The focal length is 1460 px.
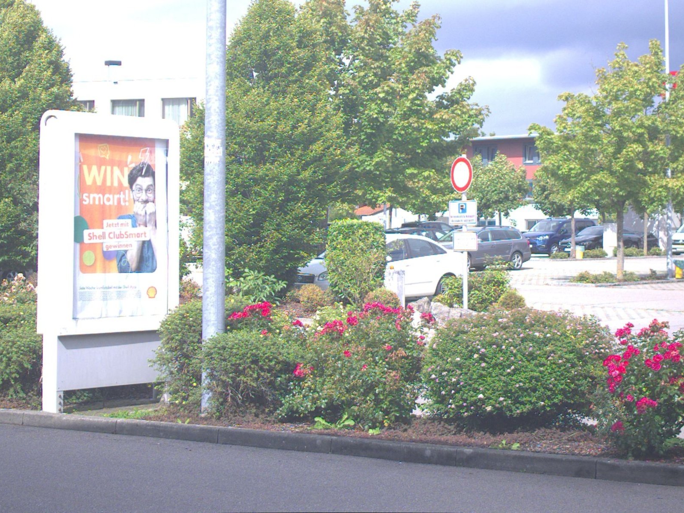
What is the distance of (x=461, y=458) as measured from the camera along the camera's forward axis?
388 inches

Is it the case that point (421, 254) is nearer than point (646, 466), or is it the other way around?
point (646, 466)

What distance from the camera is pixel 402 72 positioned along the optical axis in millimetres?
31280

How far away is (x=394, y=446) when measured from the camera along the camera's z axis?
10.2 meters

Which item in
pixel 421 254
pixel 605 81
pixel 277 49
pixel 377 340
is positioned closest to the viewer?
pixel 377 340

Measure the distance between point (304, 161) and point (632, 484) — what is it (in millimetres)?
17798

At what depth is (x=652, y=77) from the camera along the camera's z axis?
39.1 metres

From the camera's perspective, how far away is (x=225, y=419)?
11.7 metres

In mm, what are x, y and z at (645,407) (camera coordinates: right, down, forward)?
(1931, 953, 9342)

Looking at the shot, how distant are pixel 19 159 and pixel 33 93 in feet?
5.12

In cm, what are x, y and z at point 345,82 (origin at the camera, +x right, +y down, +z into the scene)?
(8, -370, 3135)

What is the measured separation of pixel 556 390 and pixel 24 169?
23661 mm

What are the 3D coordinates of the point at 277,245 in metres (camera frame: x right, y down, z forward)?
(-1.18, -0.20, 26.87)

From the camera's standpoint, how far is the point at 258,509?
843 cm

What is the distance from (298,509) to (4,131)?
25369mm

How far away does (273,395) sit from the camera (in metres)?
11.7

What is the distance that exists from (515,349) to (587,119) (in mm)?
30903

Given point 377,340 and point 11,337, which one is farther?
point 11,337

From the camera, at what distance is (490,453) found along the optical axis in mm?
9885

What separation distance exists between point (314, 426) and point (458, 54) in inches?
806

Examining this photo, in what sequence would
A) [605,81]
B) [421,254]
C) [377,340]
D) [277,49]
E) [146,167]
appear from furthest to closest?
[605,81], [421,254], [277,49], [146,167], [377,340]

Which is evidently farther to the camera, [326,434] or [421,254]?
[421,254]

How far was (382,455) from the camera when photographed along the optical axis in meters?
10.2
